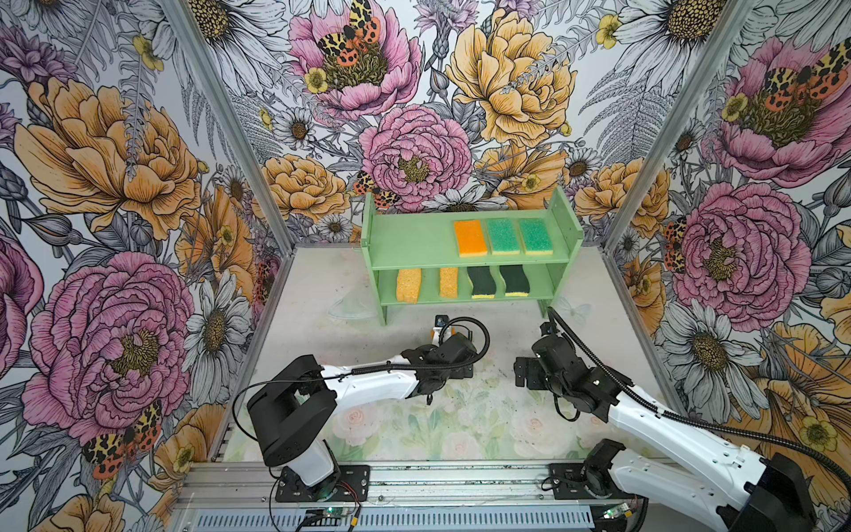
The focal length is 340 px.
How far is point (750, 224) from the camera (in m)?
0.726
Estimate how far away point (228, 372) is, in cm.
92.3
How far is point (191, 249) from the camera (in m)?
0.787
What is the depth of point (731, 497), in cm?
43.1
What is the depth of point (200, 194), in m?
0.817
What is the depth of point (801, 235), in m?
0.624
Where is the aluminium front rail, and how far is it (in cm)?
(415, 483), 76.5 cm
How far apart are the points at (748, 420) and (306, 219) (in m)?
1.341
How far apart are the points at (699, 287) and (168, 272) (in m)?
1.253
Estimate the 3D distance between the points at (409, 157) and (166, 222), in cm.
63.2
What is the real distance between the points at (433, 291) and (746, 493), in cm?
69.1
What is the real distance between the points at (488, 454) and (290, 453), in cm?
50.0
